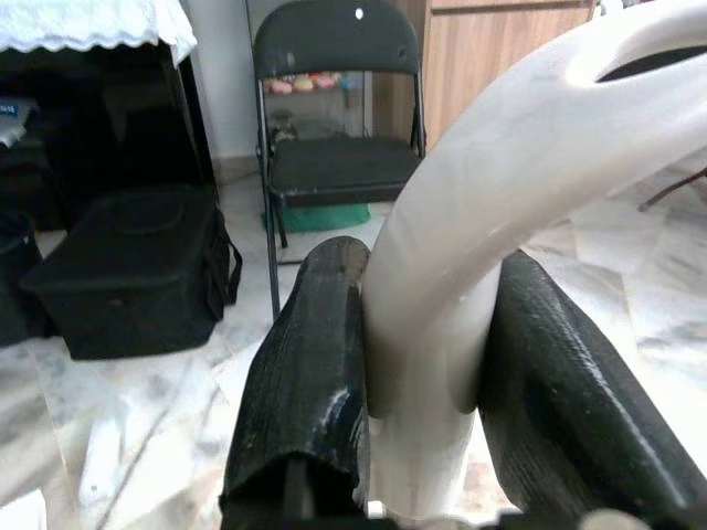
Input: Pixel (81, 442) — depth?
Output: 877mm
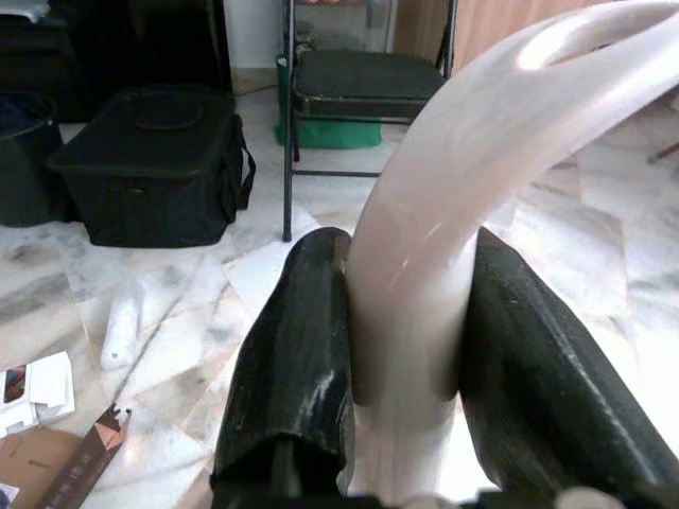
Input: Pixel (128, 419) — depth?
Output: 761mm
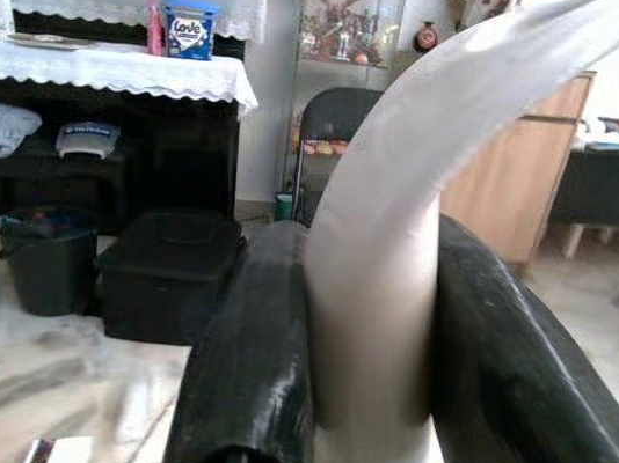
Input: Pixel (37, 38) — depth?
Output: 1329mm
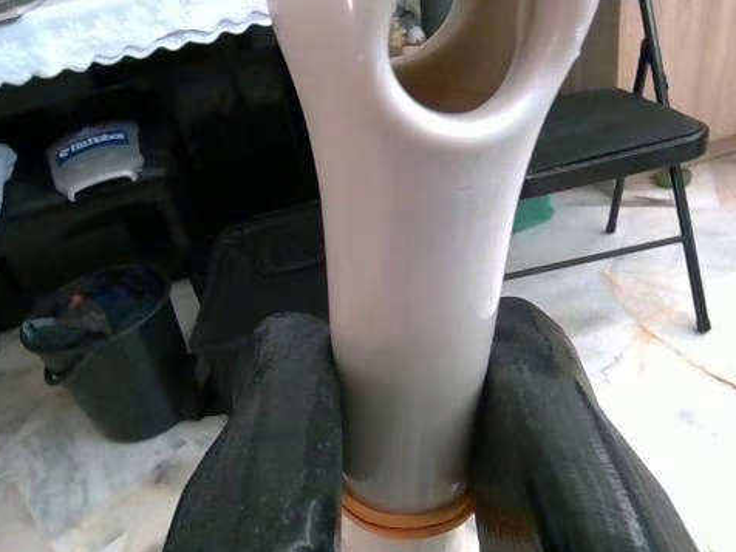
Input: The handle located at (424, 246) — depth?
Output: 66mm
